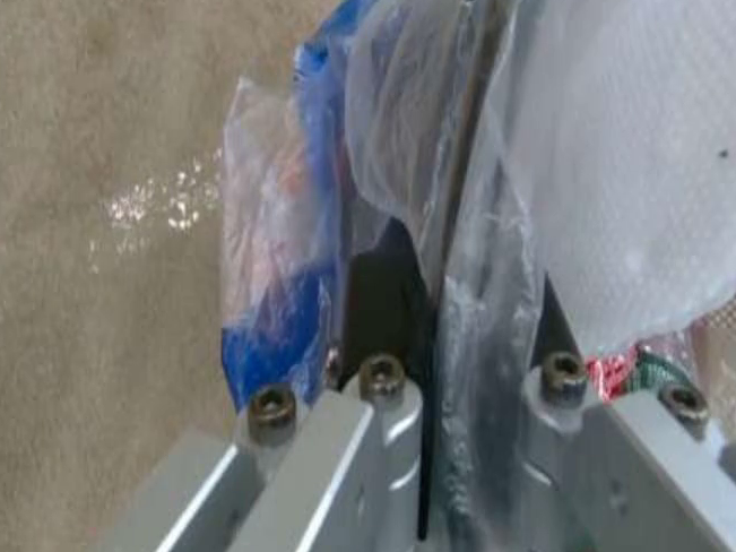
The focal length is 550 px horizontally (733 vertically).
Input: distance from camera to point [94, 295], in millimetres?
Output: 469
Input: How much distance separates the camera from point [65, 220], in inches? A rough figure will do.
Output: 18
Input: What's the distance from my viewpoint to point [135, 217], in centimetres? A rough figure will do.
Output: 48
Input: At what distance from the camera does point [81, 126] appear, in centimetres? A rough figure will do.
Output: 47
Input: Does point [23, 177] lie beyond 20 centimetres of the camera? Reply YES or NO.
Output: YES
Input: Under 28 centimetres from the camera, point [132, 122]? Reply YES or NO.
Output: NO
